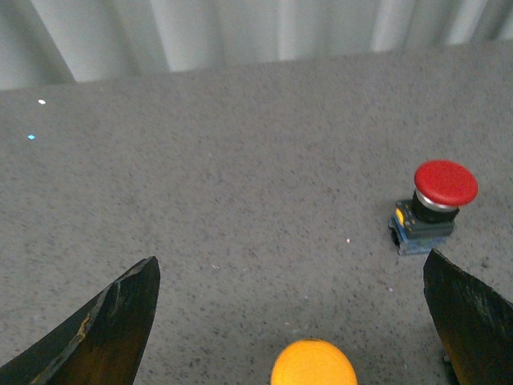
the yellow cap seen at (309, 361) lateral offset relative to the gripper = Right: 0.5 inches.
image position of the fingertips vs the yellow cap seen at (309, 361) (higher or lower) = Higher.
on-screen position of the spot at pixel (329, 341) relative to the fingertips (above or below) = Below.
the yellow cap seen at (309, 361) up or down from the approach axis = Down.
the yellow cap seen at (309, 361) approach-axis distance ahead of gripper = 0.3 inches.
